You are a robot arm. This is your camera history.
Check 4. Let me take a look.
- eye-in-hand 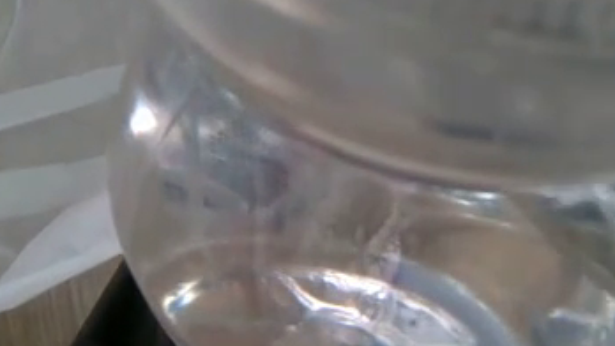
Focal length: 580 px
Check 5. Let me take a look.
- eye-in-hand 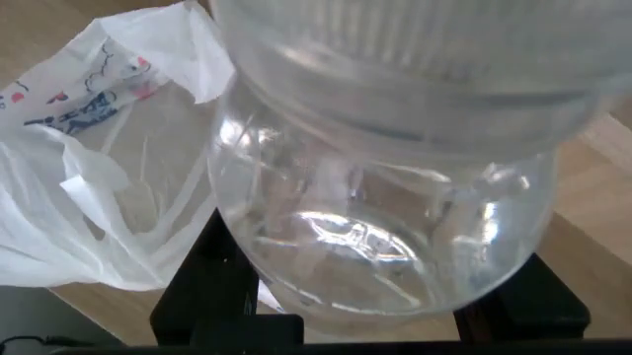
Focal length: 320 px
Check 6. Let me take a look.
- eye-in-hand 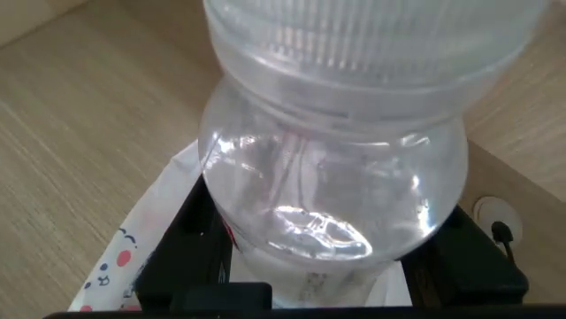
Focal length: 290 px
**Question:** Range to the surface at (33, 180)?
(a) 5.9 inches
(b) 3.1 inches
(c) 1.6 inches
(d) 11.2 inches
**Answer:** (d) 11.2 inches

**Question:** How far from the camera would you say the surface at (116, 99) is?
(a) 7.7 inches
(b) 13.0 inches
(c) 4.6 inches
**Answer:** (b) 13.0 inches

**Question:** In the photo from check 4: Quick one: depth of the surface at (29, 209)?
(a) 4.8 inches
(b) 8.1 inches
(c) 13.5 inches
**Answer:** (b) 8.1 inches

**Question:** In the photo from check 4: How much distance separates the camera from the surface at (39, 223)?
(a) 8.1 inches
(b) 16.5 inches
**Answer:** (a) 8.1 inches

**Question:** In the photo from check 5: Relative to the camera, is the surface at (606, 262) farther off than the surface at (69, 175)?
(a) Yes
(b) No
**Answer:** (a) Yes

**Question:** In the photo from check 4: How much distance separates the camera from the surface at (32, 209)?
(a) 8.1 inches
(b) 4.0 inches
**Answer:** (a) 8.1 inches

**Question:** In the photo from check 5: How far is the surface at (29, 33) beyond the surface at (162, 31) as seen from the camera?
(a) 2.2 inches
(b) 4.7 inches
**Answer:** (a) 2.2 inches

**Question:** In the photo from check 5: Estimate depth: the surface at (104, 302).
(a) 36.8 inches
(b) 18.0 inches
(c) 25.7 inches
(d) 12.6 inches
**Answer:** (d) 12.6 inches

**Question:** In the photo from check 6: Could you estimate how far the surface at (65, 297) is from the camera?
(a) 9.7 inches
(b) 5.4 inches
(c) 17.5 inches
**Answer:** (a) 9.7 inches

